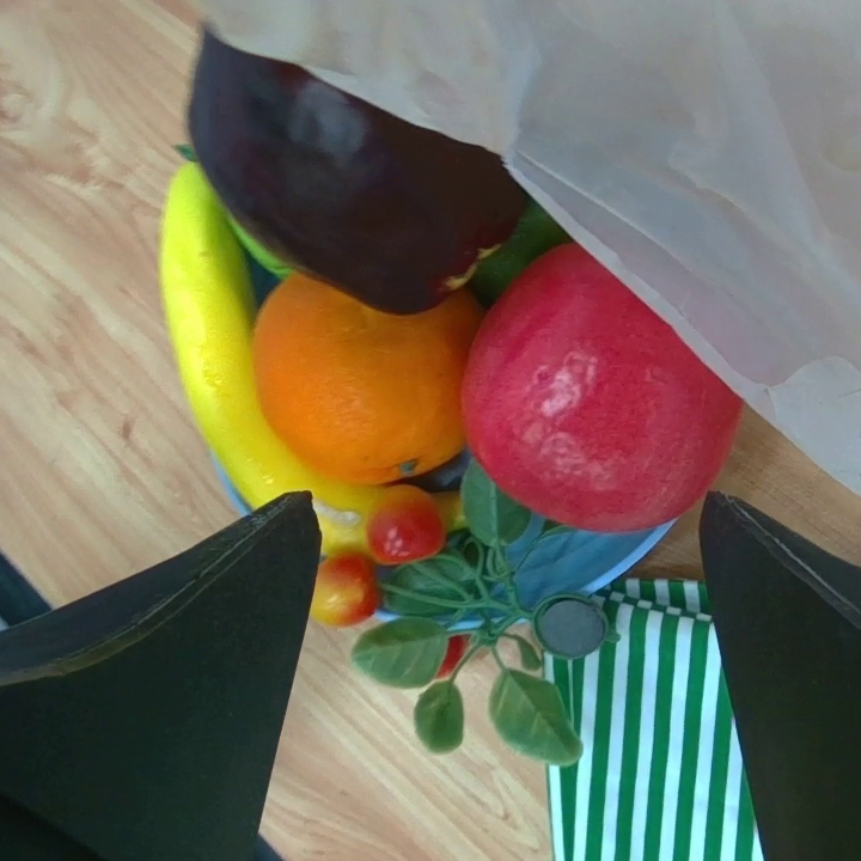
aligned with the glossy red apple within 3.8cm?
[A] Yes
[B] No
[A]
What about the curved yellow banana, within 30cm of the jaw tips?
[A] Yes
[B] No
[A]
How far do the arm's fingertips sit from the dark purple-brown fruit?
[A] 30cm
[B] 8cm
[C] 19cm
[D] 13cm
[B]
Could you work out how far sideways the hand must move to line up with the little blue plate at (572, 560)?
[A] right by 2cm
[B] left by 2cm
[A]
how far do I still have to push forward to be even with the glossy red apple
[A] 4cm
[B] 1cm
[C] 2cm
[A]
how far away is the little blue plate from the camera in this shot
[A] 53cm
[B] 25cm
[B]
